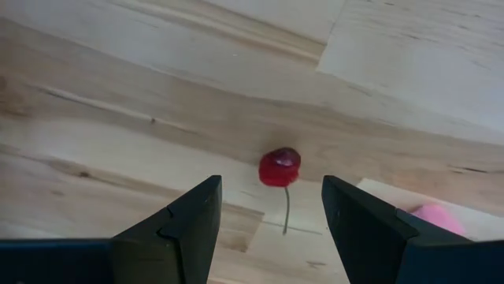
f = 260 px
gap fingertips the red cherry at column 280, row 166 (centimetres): 1.2
